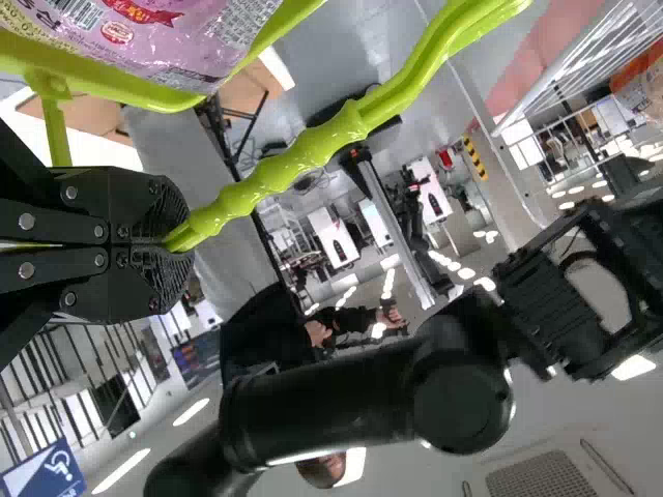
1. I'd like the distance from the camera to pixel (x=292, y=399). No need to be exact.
Approximately 32 cm
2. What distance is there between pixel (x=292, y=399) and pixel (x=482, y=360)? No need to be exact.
Approximately 15 cm
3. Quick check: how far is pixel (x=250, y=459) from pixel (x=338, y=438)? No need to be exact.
Approximately 8 cm
